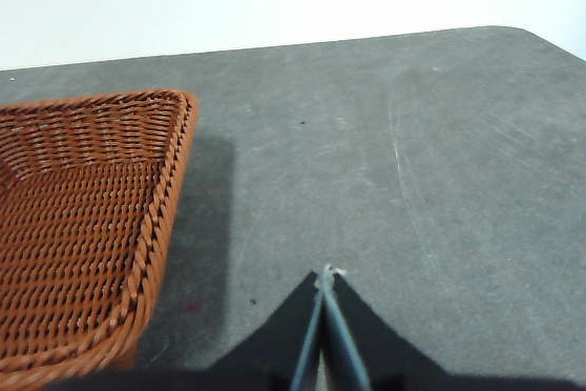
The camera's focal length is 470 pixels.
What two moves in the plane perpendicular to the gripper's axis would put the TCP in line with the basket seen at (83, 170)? It's 20.8 cm left and 5.9 cm down.
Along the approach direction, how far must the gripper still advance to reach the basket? Approximately 27.0 cm.
